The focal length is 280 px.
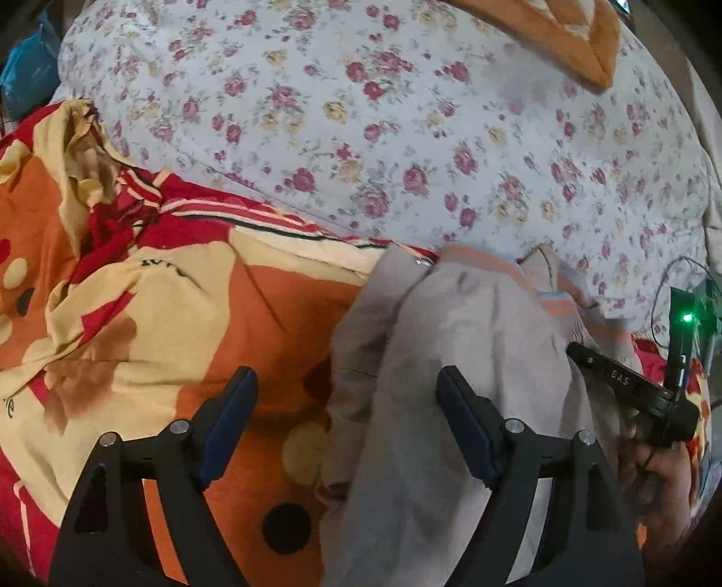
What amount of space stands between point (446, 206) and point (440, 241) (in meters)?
0.039

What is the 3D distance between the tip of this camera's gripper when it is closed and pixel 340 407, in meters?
0.027

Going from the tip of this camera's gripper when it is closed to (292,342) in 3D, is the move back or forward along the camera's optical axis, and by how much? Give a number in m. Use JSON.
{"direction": "forward", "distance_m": 0.059}

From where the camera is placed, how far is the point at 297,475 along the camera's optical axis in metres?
0.136

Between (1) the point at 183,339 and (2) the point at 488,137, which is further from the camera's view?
(2) the point at 488,137

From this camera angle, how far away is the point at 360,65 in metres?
0.215

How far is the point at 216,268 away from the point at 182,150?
0.553 feet

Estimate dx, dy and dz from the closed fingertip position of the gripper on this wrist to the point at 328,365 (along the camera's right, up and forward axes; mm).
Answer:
(-13, -12, 51)

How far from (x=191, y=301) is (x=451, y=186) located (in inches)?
10.36

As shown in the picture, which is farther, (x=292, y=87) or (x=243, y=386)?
(x=292, y=87)

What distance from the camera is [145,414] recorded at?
0.422 feet

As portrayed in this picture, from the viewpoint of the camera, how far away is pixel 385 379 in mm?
127

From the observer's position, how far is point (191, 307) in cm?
18.6

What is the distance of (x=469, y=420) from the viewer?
0.079m

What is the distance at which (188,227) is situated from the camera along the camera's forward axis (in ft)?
0.811

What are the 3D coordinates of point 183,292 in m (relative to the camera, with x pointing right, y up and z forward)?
(-0.128, 0.003, 0.190)

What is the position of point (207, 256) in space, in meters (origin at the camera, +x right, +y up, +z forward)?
(-0.123, 0.035, 0.219)

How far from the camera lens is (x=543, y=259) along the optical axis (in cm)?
25.3

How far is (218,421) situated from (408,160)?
0.266 metres

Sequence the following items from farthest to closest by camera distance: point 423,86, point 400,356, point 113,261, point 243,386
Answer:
point 423,86 → point 113,261 → point 400,356 → point 243,386

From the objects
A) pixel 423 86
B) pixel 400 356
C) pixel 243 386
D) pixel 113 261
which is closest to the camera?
pixel 243 386

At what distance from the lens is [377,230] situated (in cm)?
28.5

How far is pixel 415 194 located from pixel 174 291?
0.784 feet

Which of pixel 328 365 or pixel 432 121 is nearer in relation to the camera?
pixel 328 365

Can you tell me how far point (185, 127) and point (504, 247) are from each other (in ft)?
1.285

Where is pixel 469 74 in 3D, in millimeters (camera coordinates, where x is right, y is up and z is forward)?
(135, 245, 211)

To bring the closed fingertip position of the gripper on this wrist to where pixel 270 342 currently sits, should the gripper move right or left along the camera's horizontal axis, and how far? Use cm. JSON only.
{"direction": "left", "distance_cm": 5.2}
